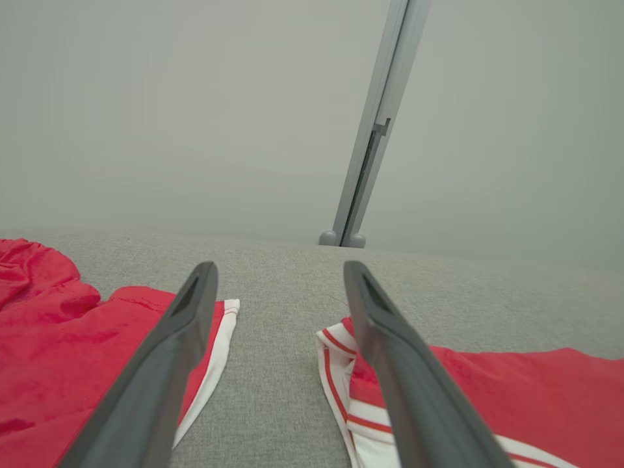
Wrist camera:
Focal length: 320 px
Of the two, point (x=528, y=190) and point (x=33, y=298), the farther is point (x=528, y=190).
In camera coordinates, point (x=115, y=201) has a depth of 25.0 in.
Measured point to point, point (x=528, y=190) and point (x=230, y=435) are 33.3 in apart.
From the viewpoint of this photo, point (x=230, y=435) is 6.6 in away.
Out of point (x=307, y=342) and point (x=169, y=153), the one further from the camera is point (x=169, y=153).
